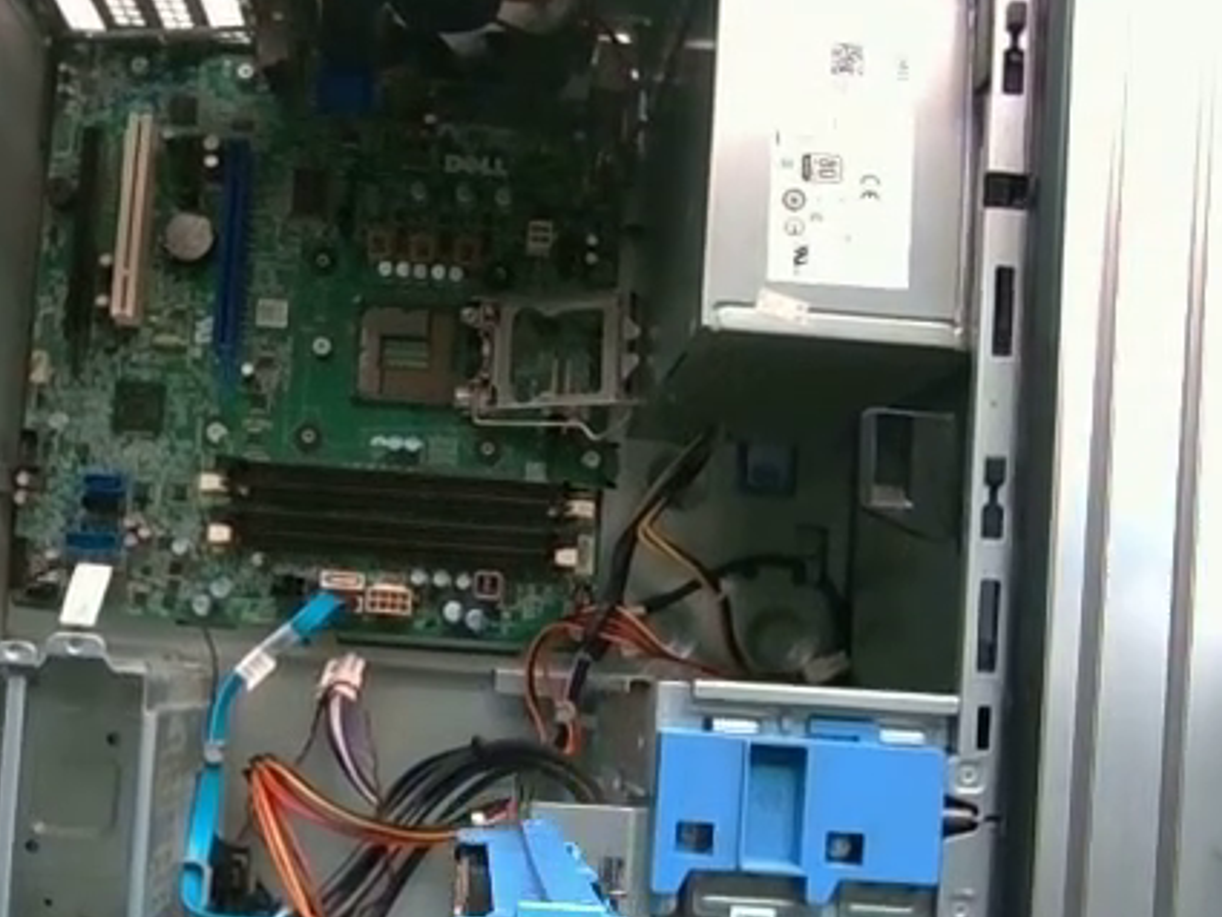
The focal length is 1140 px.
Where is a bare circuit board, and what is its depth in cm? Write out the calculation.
Pixel: (334, 360)
Edges: (36, 317), (622, 382)
Span in the image = √((622 − 36)² + (382 − 317)²) = 590 px
True span ≈ 24.4 cm
Depth = focal length × true span ÷ span in the image = 1140 × 24.4 ÷ 590 = 47.1 cm
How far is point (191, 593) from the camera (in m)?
0.47
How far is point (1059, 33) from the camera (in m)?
0.33
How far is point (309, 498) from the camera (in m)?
0.47
